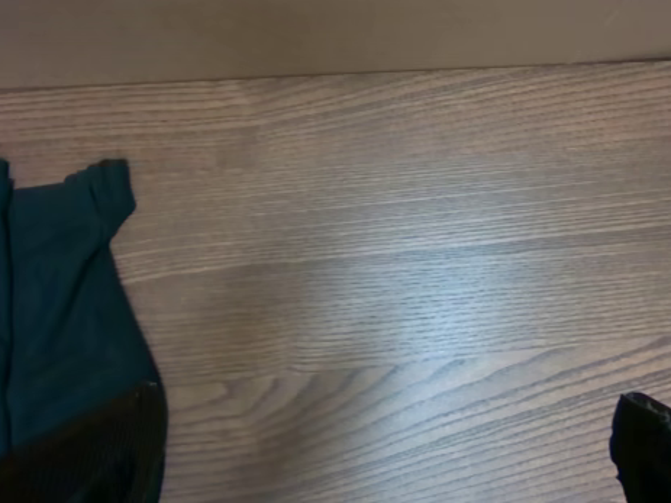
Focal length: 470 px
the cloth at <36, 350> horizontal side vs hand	Left
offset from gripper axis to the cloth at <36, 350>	Left 26.1 cm / down 14.9 cm
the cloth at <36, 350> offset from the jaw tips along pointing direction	20.2 cm
